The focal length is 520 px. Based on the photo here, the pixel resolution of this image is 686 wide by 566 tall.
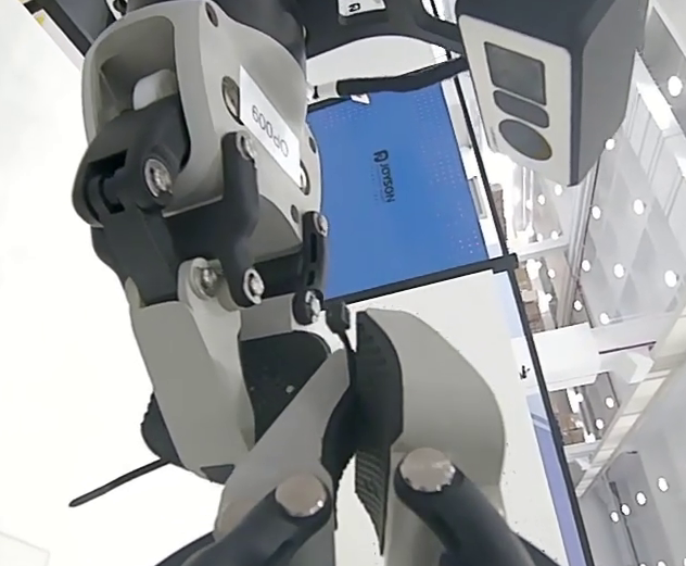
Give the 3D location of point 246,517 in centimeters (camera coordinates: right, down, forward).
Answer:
(-1.5, 3.6, 7.8)

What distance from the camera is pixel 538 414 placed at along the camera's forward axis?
184.2 cm

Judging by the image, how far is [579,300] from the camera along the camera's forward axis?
5.703 meters

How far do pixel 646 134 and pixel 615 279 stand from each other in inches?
66.70

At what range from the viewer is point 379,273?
7.339 ft

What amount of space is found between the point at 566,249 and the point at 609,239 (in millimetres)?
587

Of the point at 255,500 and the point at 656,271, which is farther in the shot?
the point at 656,271

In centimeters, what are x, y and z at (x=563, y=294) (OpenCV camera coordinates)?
(244.7, 18.6, 573.4)

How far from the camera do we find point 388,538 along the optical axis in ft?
0.275

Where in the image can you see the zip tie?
[118,485]

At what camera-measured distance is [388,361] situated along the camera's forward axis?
3.80 inches

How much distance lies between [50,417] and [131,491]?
96 millimetres

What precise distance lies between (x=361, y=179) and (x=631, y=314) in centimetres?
402.1

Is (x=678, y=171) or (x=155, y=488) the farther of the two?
(x=678, y=171)

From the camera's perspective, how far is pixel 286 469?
0.288ft

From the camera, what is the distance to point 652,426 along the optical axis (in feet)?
18.037

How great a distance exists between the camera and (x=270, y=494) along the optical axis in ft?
0.266
